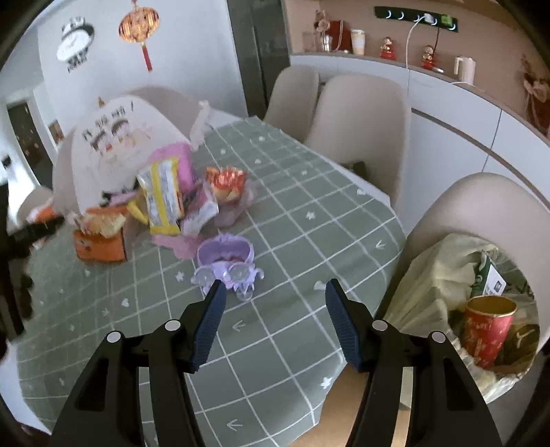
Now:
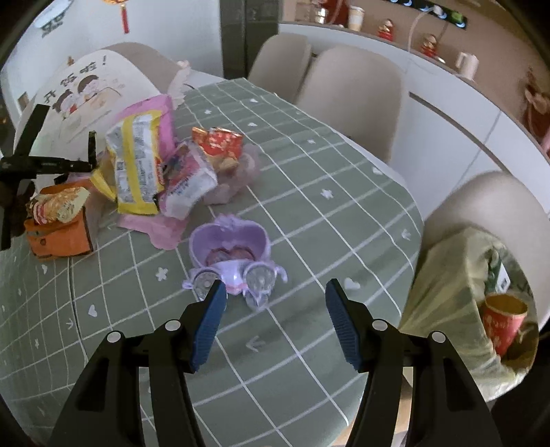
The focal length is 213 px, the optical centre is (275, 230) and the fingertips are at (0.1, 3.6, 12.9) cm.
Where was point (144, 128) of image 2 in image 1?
[167, 171]
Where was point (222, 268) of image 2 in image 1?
[214, 266]
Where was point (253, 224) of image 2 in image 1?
[241, 239]
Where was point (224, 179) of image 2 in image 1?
[230, 208]
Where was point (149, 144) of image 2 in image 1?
[171, 183]
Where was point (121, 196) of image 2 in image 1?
[152, 220]
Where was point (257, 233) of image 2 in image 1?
[245, 245]
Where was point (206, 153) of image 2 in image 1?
[216, 188]
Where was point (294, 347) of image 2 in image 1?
[267, 331]
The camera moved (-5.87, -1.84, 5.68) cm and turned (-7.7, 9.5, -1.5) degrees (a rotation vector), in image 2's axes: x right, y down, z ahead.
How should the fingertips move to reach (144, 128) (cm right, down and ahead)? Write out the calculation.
In image 1: (167, 171)
Lens distortion: too large to triangulate
Depth ≈ 17.0 cm
Right of the camera ≈ -13.5 cm
Down from the camera ≈ -10.5 cm
Offset = (right, down, depth) - fingertips = (-13.5, -10.5, 17.0) - (0.1, 3.6, 12.9) = (-13.6, -14.1, 4.1) cm
Between the fingers? no
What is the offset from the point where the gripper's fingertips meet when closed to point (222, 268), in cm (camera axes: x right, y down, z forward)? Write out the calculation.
In image 1: (214, 266)
Lens distortion: small
Corrected for the turn = (214, 266) rotated by (7.7, -9.5, 1.5) degrees = (174, 236)
Disparity in x = 174 - 222 = -48 px
Pixels from centre = 174 - 275 = -101 px
Depth = (focal length * move right - pixels from centre * move ahead) / disparity = (213 * (-5.87) - (-101) * 5.68) / (-48) = (-1250.31 - (-573.68)) / (-48) = -676.63 / (-48) = 14.1 cm
Right of the camera = (x - centre x) * depth / focal length = (222 - 275) * 14.1 / 213 = -3.5 cm
Down from the camera = (y - centre y) * depth / focal length = (268 - 230) * 14.1 / 213 = 2.5 cm
Offset = (right, down, depth) - fingertips = (-3.5, 2.5, 14.1) - (0.1, 3.6, 12.9) = (-3.6, -1.1, 1.2) cm
Between the fingers? maybe
